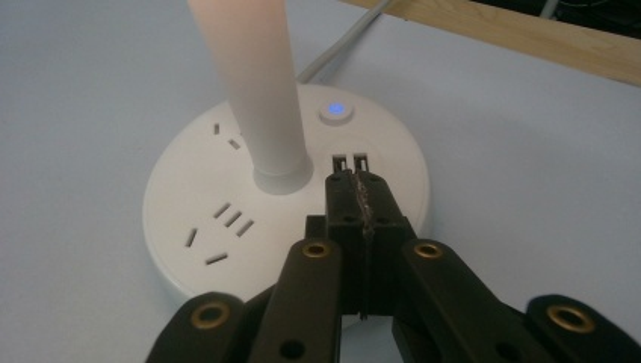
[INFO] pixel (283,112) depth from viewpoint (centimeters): 10.1
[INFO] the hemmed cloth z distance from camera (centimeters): No hemmed cloth visible
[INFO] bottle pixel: No bottle visible
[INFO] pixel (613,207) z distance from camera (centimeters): 14.8
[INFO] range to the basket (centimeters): Not in this picture
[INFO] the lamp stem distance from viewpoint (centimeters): 9.2
